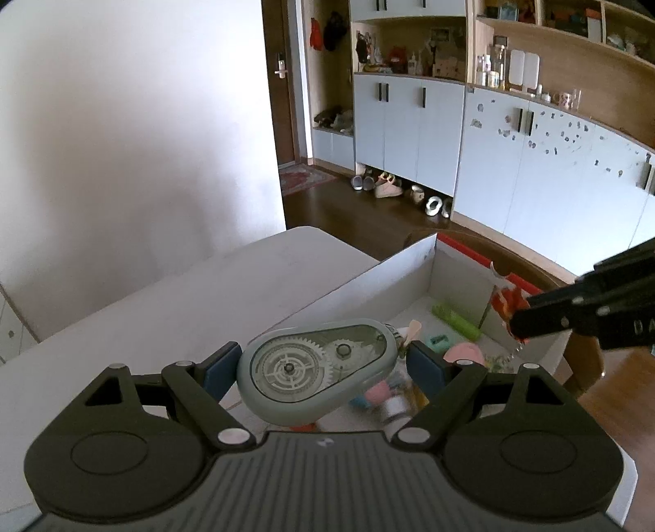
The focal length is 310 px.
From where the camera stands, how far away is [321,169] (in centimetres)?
288.4

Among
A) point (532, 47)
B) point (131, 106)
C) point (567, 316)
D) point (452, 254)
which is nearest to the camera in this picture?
point (567, 316)

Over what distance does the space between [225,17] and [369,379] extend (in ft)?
3.981

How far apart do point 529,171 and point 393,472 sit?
1874 millimetres

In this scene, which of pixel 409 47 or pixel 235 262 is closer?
pixel 235 262

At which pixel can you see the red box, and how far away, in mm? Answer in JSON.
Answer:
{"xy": [414, 262], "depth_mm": 359}

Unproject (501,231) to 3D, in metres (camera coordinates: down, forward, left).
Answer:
(-0.250, 1.748, -1.122)

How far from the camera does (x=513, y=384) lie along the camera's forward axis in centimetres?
7.7

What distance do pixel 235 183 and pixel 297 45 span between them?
207.8cm

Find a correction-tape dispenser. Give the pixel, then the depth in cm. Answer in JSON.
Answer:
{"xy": [315, 368], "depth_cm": 11.9}

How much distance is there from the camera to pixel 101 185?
0.793 m

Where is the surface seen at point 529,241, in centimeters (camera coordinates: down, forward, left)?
(-17.9, 160.7, -125.4)

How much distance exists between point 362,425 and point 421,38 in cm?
251.1

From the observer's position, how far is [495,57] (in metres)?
1.362

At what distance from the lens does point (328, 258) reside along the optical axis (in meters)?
0.517

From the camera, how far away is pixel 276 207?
1.341m

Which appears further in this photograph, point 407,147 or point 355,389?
point 407,147

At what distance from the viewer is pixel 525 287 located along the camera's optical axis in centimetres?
27.7

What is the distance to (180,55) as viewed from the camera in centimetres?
75.4
